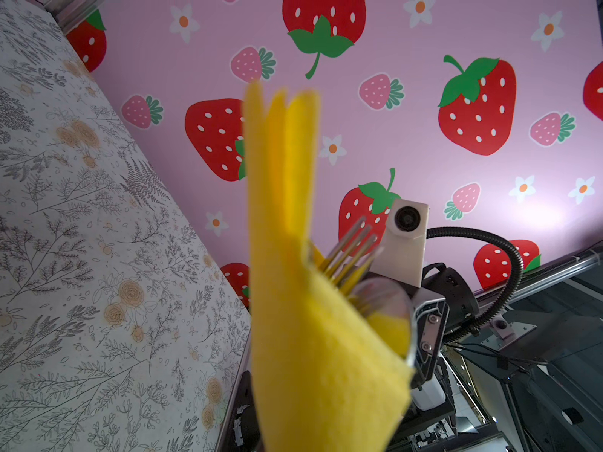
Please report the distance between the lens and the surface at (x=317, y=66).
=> Estimated at 551 mm.
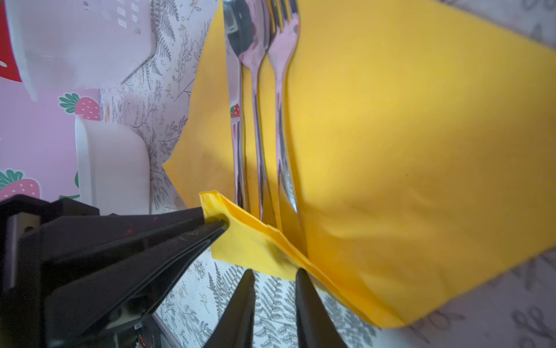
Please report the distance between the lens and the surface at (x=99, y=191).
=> Estimated at 231 mm.
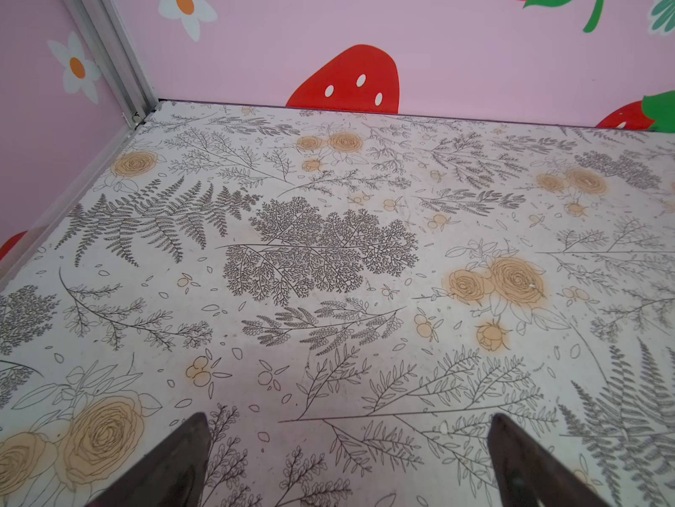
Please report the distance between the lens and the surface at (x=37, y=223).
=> Estimated at 295 mm.
